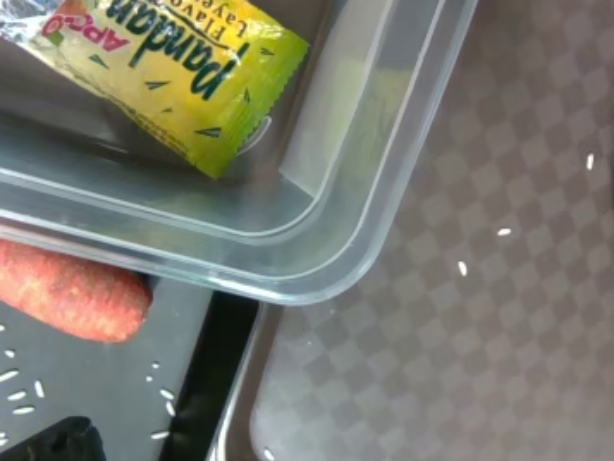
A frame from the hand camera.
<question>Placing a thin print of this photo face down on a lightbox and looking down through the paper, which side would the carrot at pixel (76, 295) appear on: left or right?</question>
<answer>right</answer>
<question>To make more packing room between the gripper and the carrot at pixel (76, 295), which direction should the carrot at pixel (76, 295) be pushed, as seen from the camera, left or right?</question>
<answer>left</answer>
